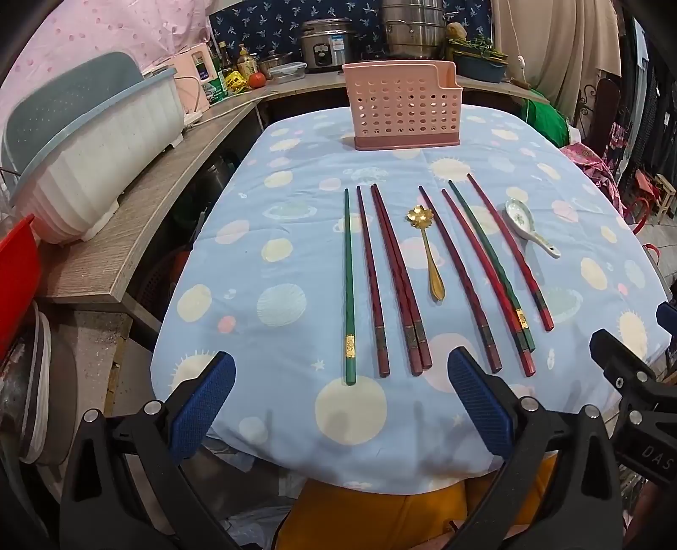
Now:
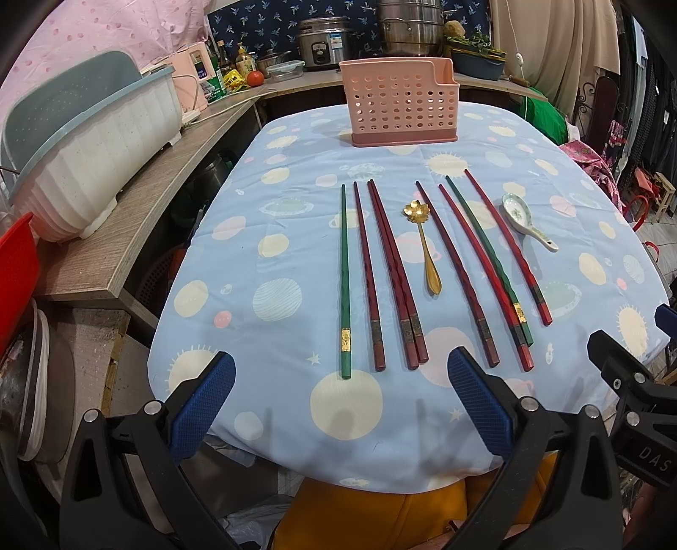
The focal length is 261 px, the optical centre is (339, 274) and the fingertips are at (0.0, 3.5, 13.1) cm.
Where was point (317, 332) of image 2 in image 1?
[321, 338]
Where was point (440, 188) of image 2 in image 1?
[443, 193]
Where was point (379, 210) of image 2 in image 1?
[383, 215]
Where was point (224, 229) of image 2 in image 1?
[227, 233]
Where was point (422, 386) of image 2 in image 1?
[420, 386]
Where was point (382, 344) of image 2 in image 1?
[386, 350]
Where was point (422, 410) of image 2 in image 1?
[420, 411]
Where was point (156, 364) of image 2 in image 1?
[160, 368]
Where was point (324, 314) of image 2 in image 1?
[328, 321]
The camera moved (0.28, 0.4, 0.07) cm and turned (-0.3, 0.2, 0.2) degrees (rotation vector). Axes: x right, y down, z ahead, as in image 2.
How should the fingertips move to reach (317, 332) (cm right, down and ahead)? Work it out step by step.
In image 1: (321, 338)
Lens distortion: small
With the camera's turn undone = (321, 338) rotated by (0.3, -0.2, -0.2) degrees = (320, 337)
Parallax in y = 337 - 332 = 5 px, too small to triangulate
Depth ≈ 20.9 cm
Right of the camera = (x - centre x) * depth / focal length = (317 - 339) * 20.9 / 261 = -1.8 cm
Down from the camera = (y - centre y) * depth / focal length = (332 - 274) * 20.9 / 261 = 4.6 cm
Offset = (right, down, depth) - fingertips = (-1.8, 4.6, 20.9) - (0.0, 3.5, 13.1) = (-1.8, 1.1, 7.8) cm
Between the fingers? no
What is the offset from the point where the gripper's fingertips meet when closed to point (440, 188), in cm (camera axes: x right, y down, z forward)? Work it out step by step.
In image 1: (443, 193)
Lens distortion: small
With the camera's turn undone = (443, 193) rotated by (0.3, -0.2, -0.2) degrees = (442, 191)
Parallax in y = 191 - 188 = 3 px, too small to triangulate
Depth ≈ 29.7 cm
Right of the camera ≈ 12.7 cm
Down from the camera ≈ -10.8 cm
Offset = (right, down, depth) - fingertips = (12.7, -10.8, 29.7) - (0.0, 3.5, 13.1) = (12.7, -14.3, 16.6) cm
Between the fingers? no
